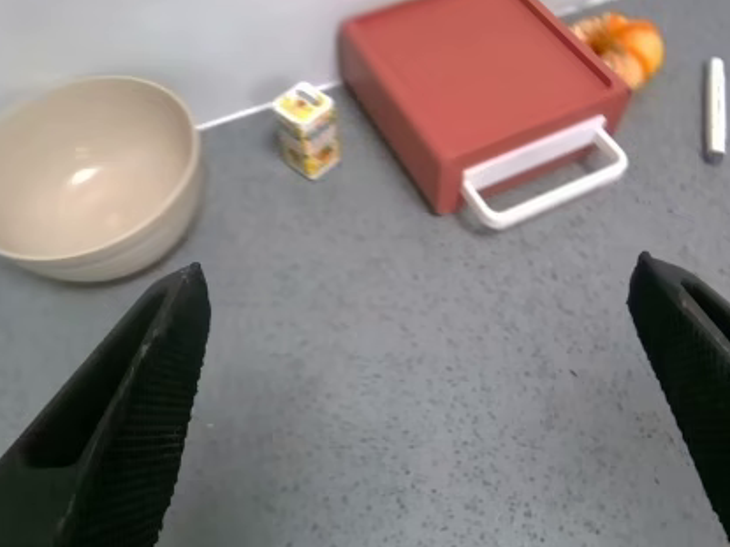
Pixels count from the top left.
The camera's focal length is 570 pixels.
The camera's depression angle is 58°.
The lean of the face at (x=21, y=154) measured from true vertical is 30°.
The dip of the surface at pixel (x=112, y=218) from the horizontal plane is 6°.
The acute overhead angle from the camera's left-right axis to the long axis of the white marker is 74°.
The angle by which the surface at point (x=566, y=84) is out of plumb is 88°.
